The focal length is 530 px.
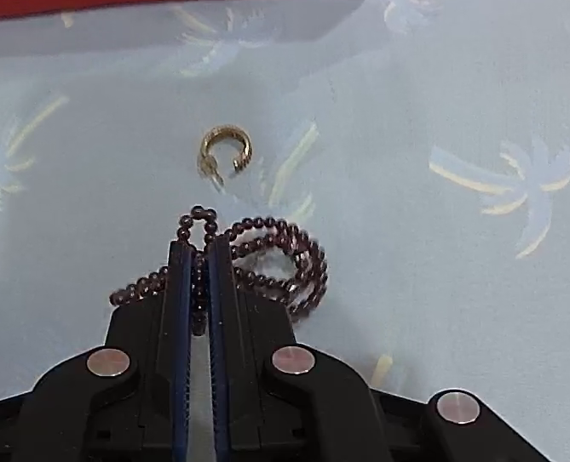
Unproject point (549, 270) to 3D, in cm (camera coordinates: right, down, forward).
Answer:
(8.4, 1.6, 15.4)

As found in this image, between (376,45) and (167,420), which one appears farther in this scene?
(376,45)

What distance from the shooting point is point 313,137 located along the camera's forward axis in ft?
0.587

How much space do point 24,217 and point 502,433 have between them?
6.70 inches

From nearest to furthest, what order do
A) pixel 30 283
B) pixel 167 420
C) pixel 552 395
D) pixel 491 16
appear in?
pixel 167 420 < pixel 552 395 < pixel 30 283 < pixel 491 16

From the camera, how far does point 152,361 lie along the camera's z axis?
0.280ft

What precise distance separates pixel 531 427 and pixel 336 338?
0.220 ft

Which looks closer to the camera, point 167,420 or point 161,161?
point 167,420

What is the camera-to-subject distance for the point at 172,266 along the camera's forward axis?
0.366 ft

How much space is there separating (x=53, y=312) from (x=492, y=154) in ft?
0.513

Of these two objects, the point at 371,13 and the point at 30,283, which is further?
the point at 371,13

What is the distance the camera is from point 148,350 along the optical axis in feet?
0.288

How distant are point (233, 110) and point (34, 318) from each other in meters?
0.102

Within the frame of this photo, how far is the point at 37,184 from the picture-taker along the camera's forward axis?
0.183 m

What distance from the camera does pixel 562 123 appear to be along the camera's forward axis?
17.1 centimetres

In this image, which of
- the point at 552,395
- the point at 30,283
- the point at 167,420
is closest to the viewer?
the point at 167,420

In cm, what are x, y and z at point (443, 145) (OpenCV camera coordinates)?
(5.4, -2.7, 17.3)

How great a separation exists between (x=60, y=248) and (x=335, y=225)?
9.4 cm

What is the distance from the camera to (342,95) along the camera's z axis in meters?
0.184

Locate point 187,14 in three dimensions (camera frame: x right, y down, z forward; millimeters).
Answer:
(-40, -90, 204)

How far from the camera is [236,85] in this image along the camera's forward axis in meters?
0.190

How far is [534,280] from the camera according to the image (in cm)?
15.3

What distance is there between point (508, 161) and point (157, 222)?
120mm
